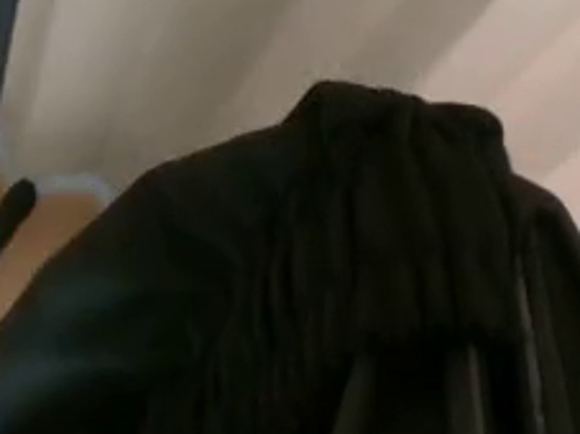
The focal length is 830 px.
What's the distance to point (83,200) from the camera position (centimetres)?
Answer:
136.6 centimetres.
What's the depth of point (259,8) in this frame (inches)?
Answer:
35.1 inches.
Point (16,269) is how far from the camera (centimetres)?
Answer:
127.7 centimetres.
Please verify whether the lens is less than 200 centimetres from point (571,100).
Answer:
Yep.
